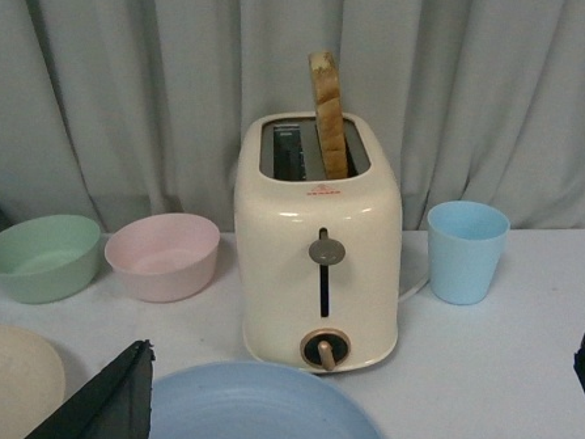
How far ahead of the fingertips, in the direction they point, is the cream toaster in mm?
Around 227 millimetres.

